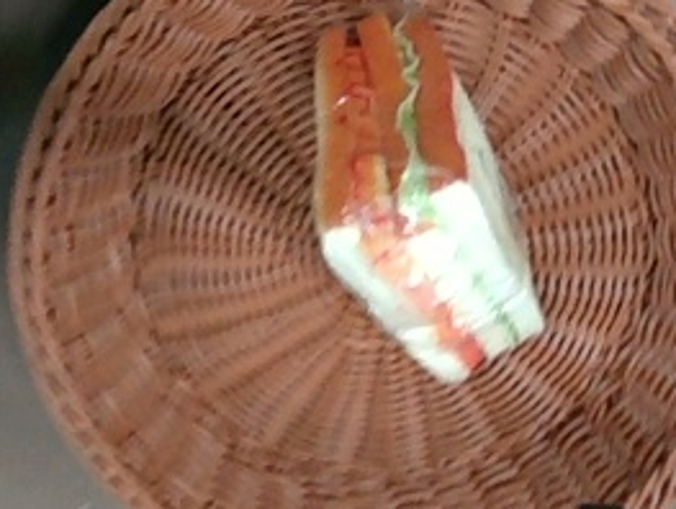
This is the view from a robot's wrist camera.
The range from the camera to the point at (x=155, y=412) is 44.1 cm.
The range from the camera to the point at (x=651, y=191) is 40.4 cm.
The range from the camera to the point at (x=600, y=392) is 43.3 cm.
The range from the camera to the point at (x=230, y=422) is 45.5 cm.
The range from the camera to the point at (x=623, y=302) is 42.1 cm.
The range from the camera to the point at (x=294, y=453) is 45.7 cm.
